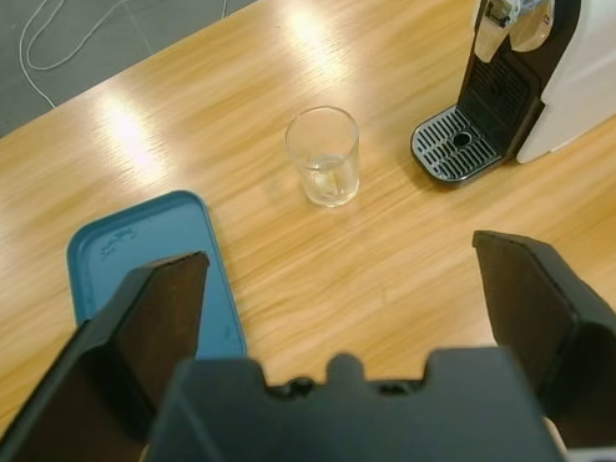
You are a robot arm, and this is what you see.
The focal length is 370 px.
far object the drip tray at [450, 150] vs the white coffee machine at [577, 36]	the drip tray
the drip tray at [450, 150] grasp width	3.3 inches
the drip tray at [450, 150]–the white coffee machine at [577, 36] distance	6.3 inches
